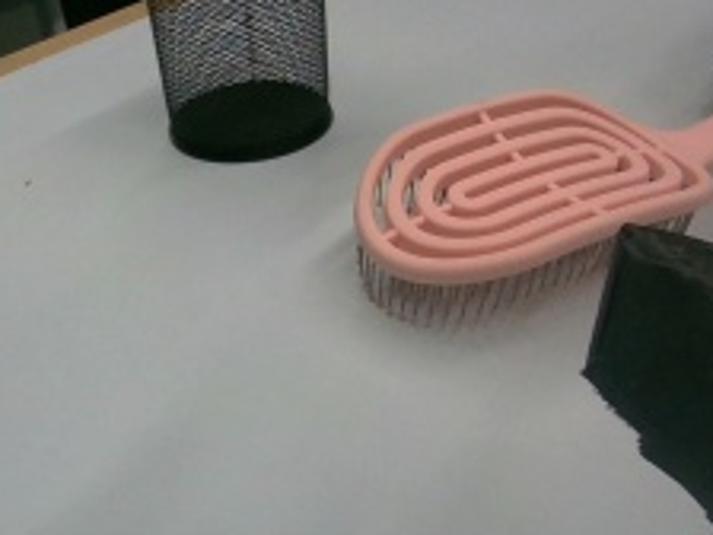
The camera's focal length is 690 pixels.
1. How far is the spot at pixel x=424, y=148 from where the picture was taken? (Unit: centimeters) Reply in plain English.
Roughly 24.7 centimetres.
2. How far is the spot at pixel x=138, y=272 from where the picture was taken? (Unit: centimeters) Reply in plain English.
Roughly 25.6 centimetres.
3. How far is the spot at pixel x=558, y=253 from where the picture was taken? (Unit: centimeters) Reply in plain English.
Roughly 21.8 centimetres.
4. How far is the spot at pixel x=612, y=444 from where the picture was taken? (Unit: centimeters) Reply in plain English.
Roughly 19.5 centimetres.
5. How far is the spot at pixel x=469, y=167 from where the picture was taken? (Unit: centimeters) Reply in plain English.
Roughly 24.2 centimetres.
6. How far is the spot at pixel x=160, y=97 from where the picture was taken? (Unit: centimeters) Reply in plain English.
Roughly 38.9 centimetres.
